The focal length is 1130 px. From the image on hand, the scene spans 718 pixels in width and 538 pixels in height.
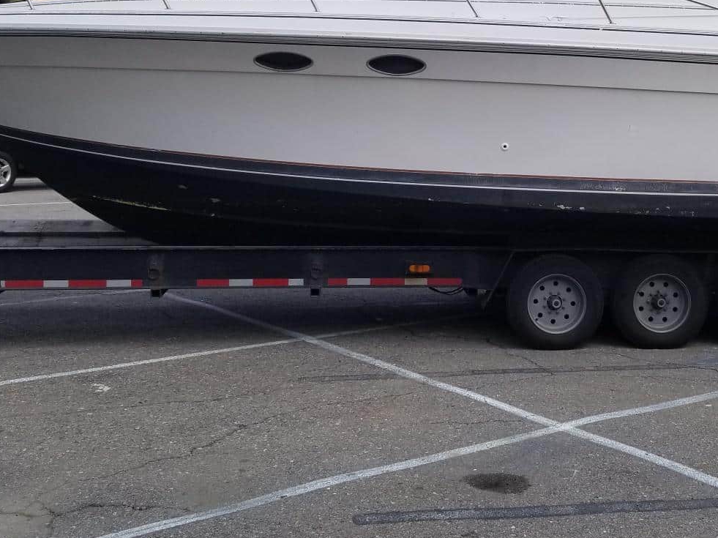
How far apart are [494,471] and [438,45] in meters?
2.83

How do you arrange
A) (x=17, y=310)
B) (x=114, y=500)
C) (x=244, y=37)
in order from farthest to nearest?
1. (x=17, y=310)
2. (x=244, y=37)
3. (x=114, y=500)

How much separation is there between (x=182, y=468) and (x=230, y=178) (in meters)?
2.52

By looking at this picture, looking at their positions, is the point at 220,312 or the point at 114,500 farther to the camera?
the point at 220,312

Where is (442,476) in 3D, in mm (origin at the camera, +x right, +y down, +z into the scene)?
(391, 958, 5288)

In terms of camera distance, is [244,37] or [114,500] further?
[244,37]

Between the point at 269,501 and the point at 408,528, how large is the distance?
26.0 inches

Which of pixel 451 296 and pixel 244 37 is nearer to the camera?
pixel 244 37

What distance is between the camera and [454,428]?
19.7ft

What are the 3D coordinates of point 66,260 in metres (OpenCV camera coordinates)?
(-1.86, -0.07, 7.54)

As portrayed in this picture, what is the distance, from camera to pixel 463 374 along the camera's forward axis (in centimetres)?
714

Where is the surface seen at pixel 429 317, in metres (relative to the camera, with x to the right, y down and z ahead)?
(0.56, 0.38, 8.97)

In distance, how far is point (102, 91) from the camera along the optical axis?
7359 mm

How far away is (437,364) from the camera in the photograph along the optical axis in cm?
740

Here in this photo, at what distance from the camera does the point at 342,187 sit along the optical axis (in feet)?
24.1

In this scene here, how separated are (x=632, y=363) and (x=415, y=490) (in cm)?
282

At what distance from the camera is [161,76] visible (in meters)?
7.23

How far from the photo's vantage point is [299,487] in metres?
5.17

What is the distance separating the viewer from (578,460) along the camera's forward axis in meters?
5.52

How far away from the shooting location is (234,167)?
291 inches

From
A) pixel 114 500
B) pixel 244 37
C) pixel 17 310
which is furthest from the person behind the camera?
pixel 17 310

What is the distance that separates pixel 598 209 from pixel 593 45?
1097mm

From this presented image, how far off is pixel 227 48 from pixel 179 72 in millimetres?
362
